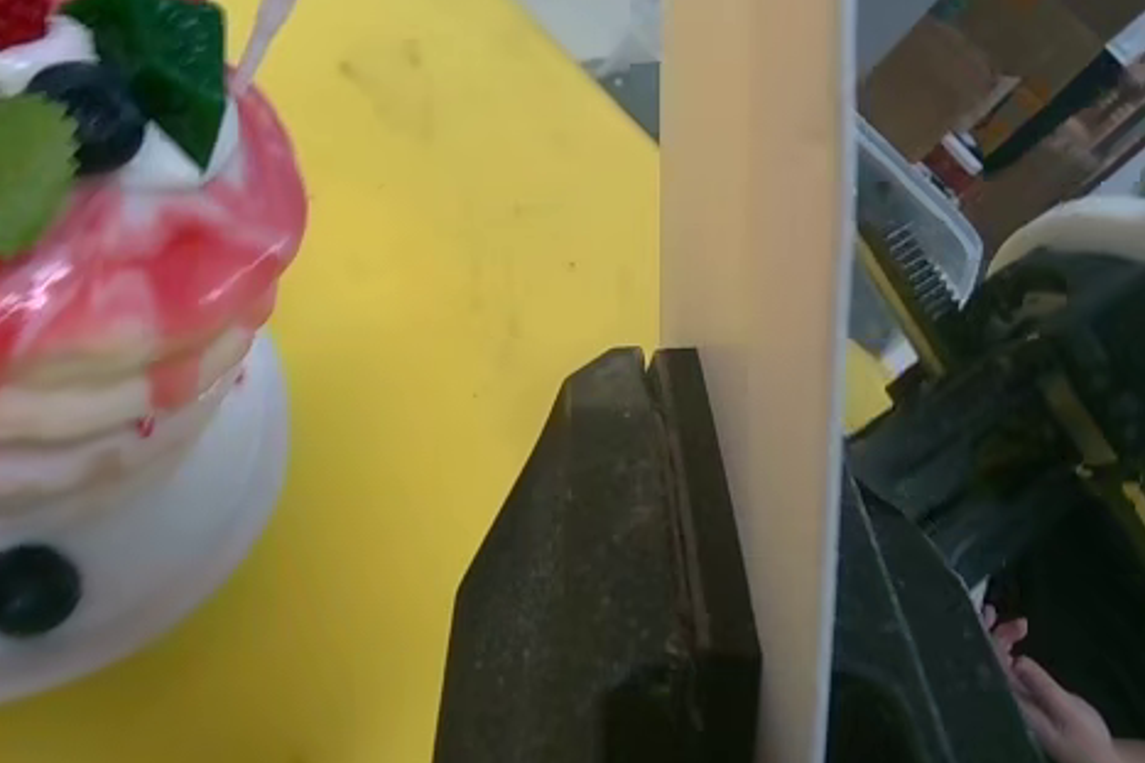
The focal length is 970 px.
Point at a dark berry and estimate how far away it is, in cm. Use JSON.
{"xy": [28, 587], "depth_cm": 14.0}
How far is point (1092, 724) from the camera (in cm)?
84.8
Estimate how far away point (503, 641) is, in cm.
6.1
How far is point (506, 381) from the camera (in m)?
0.258
